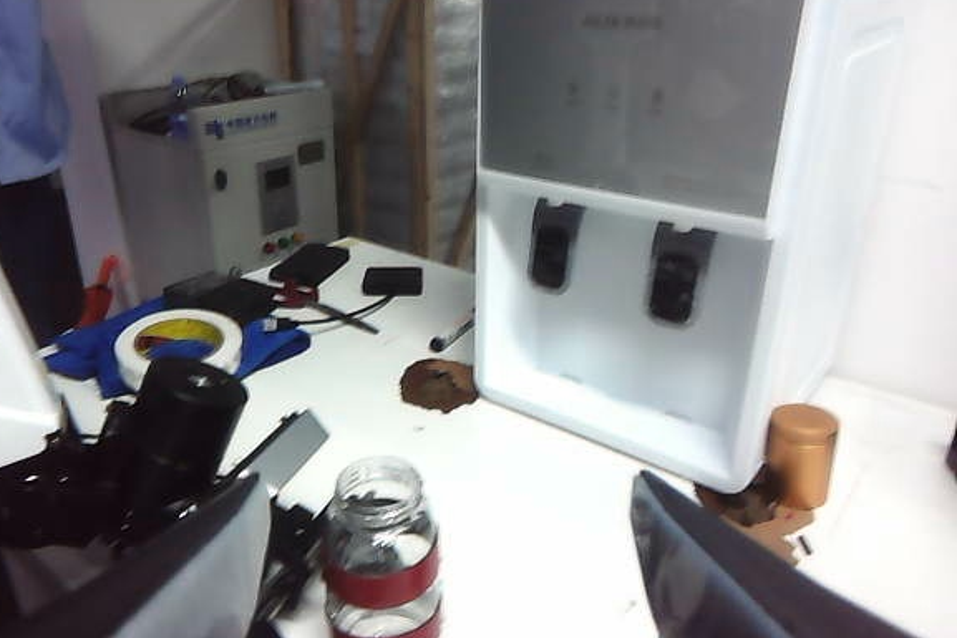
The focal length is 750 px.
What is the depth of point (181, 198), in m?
2.011
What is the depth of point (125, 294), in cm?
236.9
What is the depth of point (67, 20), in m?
2.034
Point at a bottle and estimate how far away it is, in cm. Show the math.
Position in the image: (380, 536)
Edge pixels: (324, 574), (437, 574)
Size in the image = 437 − 324 = 113 px
True size ≈ 5.9 cm
Depth = focal length × true size / size in the image = 750 × 5.9 / 113 = 39.2 cm
